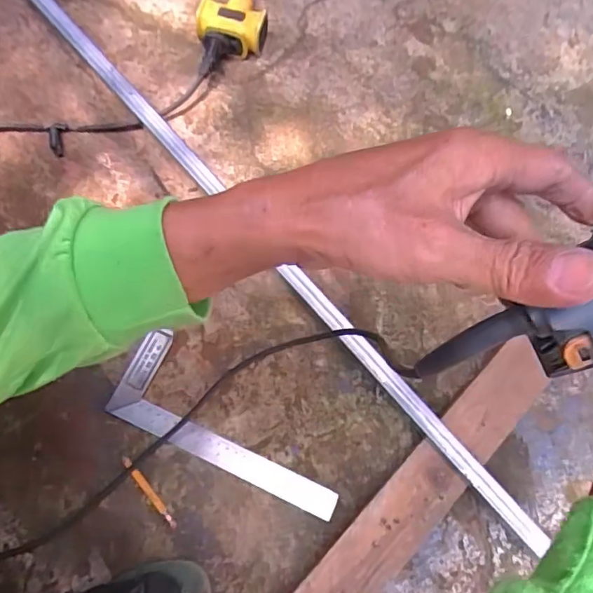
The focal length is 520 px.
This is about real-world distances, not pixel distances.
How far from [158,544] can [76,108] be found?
0.51 meters

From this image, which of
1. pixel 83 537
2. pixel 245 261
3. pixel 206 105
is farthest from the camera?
pixel 206 105

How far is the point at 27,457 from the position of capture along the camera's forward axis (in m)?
0.52

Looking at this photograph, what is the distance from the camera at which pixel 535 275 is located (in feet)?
0.62

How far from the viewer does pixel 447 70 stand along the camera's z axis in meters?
0.69

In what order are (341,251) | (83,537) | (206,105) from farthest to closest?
(206,105), (83,537), (341,251)

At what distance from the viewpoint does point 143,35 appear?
69.0 cm

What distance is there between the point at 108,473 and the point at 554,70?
72.9 cm

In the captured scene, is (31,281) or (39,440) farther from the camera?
(39,440)

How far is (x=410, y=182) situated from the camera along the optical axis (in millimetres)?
204

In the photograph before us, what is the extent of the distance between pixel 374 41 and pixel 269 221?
0.58m

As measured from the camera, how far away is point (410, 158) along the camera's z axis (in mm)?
209

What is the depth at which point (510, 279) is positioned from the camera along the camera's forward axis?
0.19 metres

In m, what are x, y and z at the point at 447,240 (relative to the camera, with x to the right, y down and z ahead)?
(0.056, -0.021, 0.194)

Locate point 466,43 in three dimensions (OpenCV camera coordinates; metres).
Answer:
(0.226, -0.336, 0.695)

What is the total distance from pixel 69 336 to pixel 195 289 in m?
0.06

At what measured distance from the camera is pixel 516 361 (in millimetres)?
550

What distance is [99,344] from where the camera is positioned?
0.25 metres

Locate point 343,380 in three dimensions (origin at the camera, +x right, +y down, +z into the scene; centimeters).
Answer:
(5.0, 9.0, 55.7)

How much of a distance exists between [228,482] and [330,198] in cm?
40.1

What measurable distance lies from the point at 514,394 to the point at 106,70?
0.60 metres

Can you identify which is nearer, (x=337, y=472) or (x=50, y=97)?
(x=337, y=472)

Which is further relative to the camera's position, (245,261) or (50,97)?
(50,97)
